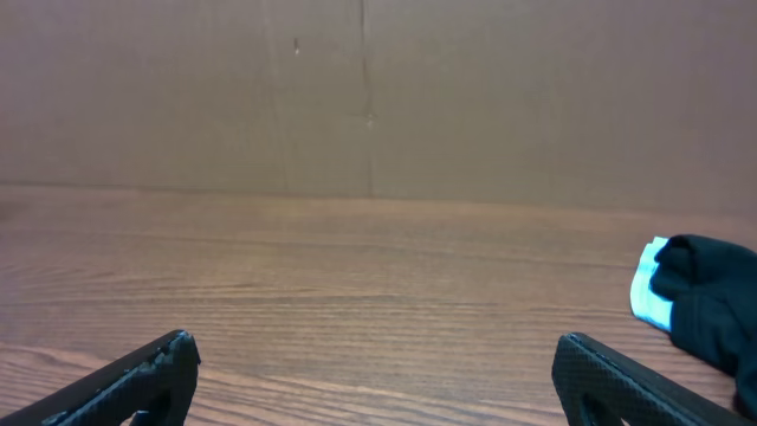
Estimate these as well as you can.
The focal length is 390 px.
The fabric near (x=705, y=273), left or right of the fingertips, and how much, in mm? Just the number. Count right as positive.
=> 331
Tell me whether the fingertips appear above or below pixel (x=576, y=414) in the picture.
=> above
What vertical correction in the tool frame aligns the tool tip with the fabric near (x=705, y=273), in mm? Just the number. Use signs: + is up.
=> -145
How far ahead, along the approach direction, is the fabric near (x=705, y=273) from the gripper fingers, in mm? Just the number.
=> 253
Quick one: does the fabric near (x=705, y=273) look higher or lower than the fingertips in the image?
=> higher
